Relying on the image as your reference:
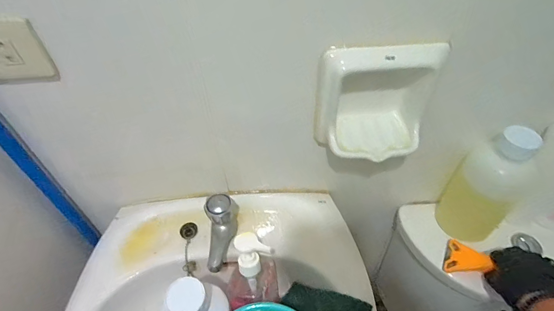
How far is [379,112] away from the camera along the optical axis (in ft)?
1.550

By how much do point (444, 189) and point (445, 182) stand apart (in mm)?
18

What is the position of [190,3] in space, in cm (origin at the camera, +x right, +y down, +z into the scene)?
(-15.7, -27.6, 58.1)

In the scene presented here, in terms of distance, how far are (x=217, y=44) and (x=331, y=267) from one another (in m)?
0.460

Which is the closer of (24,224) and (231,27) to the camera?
(24,224)

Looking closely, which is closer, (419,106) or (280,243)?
(419,106)

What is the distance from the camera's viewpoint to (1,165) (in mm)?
435

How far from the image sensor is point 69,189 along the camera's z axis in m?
0.542

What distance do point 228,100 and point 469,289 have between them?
0.558 metres

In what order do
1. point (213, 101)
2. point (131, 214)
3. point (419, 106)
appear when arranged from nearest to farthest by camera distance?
point (419, 106) → point (131, 214) → point (213, 101)

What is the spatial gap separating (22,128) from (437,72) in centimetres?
56.1

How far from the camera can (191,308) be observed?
1.230ft

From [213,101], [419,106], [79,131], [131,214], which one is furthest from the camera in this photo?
[213,101]

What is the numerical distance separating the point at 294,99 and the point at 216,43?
0.195 m

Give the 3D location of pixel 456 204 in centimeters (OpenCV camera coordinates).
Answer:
(34.7, 9.5, 62.0)

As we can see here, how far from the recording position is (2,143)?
1.430 ft

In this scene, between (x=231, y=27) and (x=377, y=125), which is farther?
(x=231, y=27)

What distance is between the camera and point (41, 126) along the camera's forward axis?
0.466 meters

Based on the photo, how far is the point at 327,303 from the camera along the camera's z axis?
18.89 inches

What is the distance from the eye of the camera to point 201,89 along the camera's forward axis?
628 mm

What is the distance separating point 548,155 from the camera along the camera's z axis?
0.536 meters

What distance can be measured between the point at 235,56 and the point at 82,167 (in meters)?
0.345

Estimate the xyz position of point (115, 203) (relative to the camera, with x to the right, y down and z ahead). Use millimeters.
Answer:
(-296, 89, 589)
